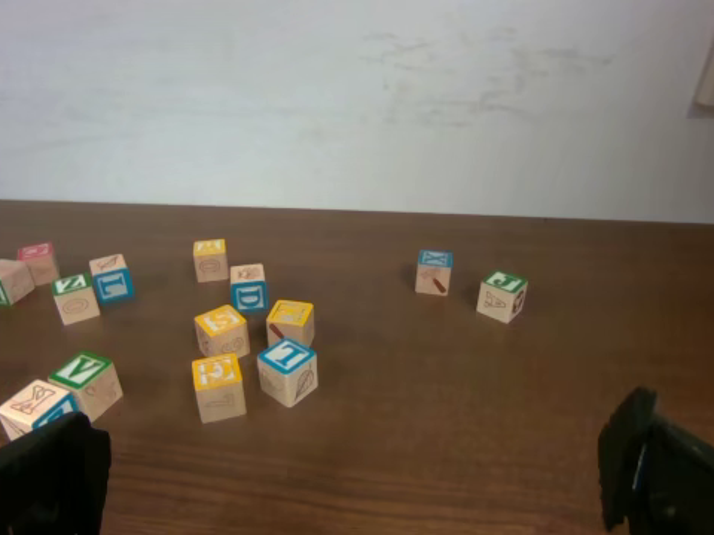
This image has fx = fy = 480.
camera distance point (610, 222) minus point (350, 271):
4.6 inches.
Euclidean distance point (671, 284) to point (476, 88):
11.2 inches.
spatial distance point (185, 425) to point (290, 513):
3.8 inches.
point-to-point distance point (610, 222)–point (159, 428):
22.0 inches.
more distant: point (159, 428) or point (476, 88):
Point (476, 88).
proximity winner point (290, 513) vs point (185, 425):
Point (290, 513).
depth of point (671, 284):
19.1 inches.
